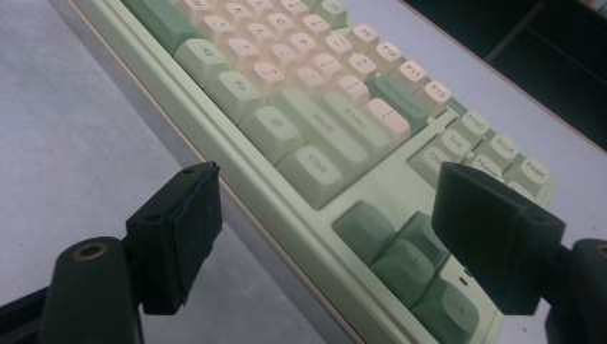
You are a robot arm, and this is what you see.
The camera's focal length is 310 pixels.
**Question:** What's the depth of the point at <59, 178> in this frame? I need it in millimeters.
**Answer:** It's 107mm away.

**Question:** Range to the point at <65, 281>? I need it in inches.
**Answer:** Estimated at 2.1in.

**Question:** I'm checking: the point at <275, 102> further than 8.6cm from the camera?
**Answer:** Yes.

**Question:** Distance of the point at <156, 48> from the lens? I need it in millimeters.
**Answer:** 136mm, roughly.

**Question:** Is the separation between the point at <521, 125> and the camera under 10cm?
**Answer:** No.

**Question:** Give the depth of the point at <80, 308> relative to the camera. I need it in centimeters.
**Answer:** It's roughly 4.8cm from the lens.

